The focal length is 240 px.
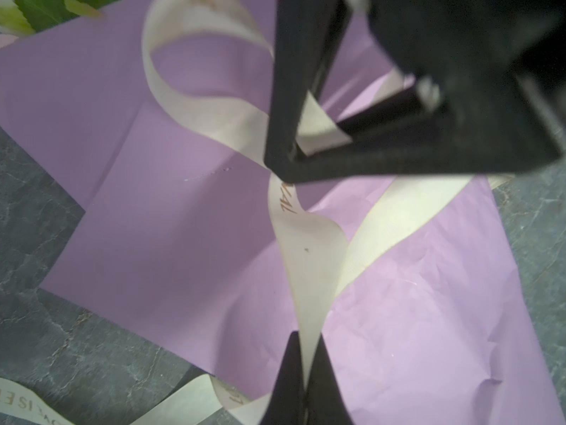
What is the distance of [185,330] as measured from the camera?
137mm

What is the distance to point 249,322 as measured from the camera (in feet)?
0.458

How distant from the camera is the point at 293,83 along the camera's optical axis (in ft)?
0.205

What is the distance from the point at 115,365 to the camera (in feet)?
0.637

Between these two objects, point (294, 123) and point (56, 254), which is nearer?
point (294, 123)

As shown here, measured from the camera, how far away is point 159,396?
194 millimetres

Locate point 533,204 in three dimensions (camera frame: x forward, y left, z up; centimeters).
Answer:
(17.1, -19.5, 0.6)

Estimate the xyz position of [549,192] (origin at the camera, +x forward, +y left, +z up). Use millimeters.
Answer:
(170, -208, 14)

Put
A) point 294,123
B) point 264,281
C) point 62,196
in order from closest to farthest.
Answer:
point 294,123
point 264,281
point 62,196

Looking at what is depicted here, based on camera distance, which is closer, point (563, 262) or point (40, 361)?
point (563, 262)

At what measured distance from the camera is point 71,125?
15.0 cm

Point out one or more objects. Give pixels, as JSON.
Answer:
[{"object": "cream lettered ribbon", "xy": [310, 265]}]

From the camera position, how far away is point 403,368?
0.140 metres

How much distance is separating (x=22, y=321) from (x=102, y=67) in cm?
18.8

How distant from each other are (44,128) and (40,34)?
0.155 feet

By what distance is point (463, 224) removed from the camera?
0.143 m

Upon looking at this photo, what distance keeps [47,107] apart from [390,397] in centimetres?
25.8
